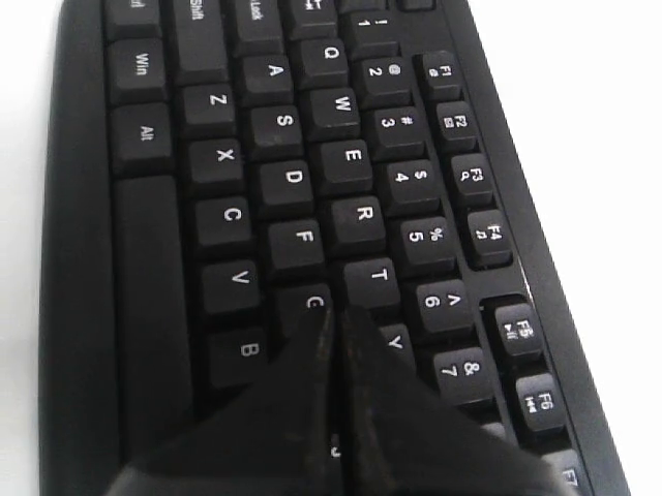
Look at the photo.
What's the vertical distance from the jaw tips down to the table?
3.2 cm

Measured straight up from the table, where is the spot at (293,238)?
2.0 cm

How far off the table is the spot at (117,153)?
1.7 cm

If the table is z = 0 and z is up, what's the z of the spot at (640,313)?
0.0 cm

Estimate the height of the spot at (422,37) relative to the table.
1.9 cm

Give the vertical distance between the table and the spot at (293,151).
1.9 cm

